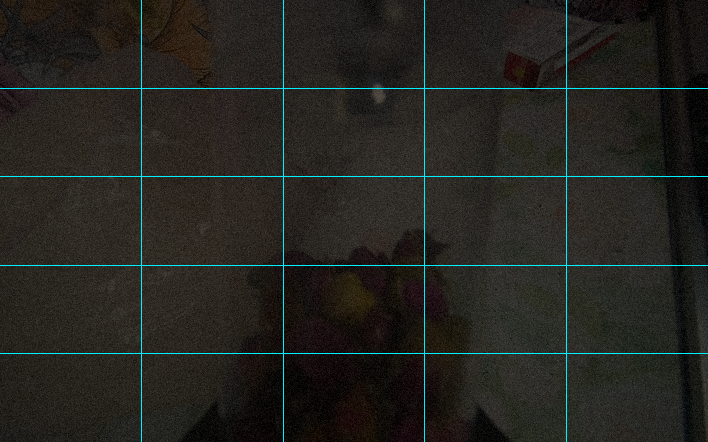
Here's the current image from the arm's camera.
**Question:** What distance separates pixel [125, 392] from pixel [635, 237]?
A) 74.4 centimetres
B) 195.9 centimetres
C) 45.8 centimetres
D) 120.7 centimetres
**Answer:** C)

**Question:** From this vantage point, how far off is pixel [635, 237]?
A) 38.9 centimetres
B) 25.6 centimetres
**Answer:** B)

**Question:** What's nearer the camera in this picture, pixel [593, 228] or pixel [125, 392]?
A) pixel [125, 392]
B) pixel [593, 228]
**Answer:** A)

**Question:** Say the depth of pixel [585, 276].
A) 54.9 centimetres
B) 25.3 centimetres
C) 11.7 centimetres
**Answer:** B)

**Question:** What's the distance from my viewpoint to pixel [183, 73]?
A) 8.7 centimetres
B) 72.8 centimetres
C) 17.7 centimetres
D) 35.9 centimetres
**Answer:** C)

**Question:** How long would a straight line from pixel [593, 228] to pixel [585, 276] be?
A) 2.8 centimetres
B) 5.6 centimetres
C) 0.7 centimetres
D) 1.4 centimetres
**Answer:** B)

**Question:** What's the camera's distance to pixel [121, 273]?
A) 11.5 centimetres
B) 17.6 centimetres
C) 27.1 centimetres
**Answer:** A)

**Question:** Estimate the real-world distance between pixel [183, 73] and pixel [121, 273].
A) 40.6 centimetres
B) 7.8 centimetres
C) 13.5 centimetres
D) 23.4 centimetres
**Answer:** C)

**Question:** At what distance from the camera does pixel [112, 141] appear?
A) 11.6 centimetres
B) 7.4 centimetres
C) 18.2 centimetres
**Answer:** A)

